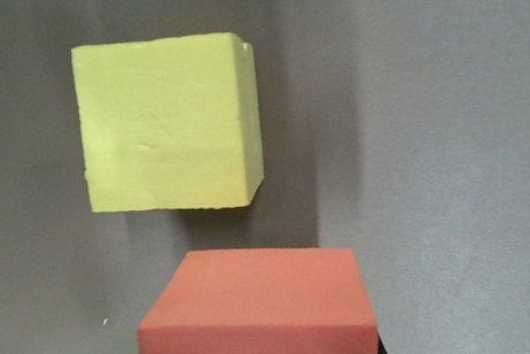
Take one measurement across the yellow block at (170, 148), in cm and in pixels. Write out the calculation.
Actual size ≈ 6.1 cm
Endpoints: (161, 39), (176, 208)
Size in pixels = sqrt((176 - 161)^2 + (208 - 39)^2) = 170 px
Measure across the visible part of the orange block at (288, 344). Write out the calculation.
Actual size ≈ 5.8 cm
Endpoints: (140, 344), (376, 344)
Size in pixels = 376 - 140 = 236 px
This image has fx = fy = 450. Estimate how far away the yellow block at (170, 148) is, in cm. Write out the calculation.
Distance = focal length * actual size / size in pixels = 450 * 6.1 / 170 = 16.1 cm
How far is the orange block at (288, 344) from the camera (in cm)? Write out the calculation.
Distance = focal length * actual size / size in pixels = 450 * 5.8 / 236 = 11.1 cm
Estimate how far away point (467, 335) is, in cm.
22.3
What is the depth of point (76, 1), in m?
0.214
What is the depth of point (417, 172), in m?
0.212
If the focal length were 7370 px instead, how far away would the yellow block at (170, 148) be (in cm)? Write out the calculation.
Distance = focal length * actual size / size in pixels = 7370 * 6.1 / 170 = 264.5 cm
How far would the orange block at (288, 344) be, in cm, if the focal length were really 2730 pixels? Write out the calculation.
Distance = focal length * actual size / size in pixels = 2730 * 5.8 / 236 = 67.1 cm
